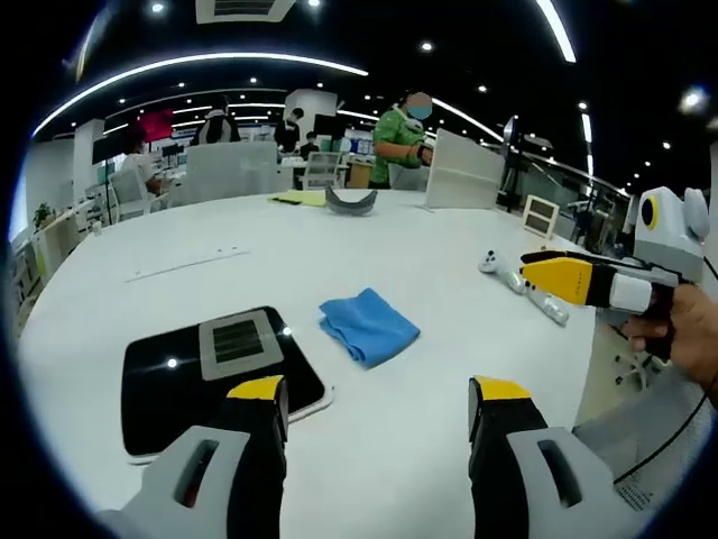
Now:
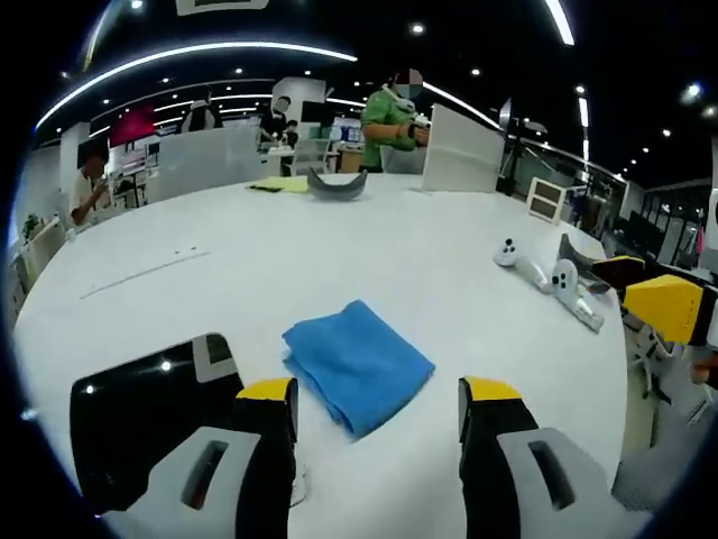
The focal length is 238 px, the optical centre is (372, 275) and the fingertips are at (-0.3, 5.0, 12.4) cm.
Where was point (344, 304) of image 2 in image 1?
[360, 290]
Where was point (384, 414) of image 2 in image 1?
[386, 355]
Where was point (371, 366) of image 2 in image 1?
[379, 328]
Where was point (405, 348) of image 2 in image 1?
[401, 319]
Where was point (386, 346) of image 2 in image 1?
[389, 317]
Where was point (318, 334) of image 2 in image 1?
[343, 307]
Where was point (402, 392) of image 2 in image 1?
[398, 343]
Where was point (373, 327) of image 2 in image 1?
[379, 305]
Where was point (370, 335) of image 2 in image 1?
[378, 309]
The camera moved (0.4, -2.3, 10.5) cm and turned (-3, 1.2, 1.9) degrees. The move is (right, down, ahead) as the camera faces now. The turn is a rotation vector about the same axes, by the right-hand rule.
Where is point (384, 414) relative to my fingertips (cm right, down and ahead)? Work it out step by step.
Match in image 1: (386, 355)
Lens distortion: too large to triangulate
Depth by eye ~ 14.3 cm
Right of the camera ~ 0.8 cm
Down from the camera ~ 9.6 cm
From the fingertips = (right, down, depth) - fingertips = (0.8, 9.6, 14.3) - (-0.3, 5.0, 12.4) = (1.1, 4.6, 1.9) cm
Between the fingers? no
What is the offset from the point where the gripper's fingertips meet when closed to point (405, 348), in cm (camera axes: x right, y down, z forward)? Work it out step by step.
Match in image 1: (401, 319)
Lens distortion: small
Corrected for the turn = (401, 319) rotated by (3, -1.2, -1.9) degrees = (397, 305)
Disparity in y = 305 - 348 = -43 px
Pixels from centre = 305 - 275 = 30 px
Depth = (focal length * move down - pixels from centre * move ahead) / disparity = (238 * (-2.3) - 30 * 10.5) / (-43) = (-547.4 - 315) / (-43) = -862.4 / (-43) = 20.1 cm
Right of the camera ~ 2.9 cm
Down from the camera ~ 6.4 cm
From the fingertips = (right, down, depth) - fingertips = (2.9, 6.4, 20.1) - (-0.3, 5.0, 12.4) = (3.2, 1.4, 7.7) cm
Between the fingers? no
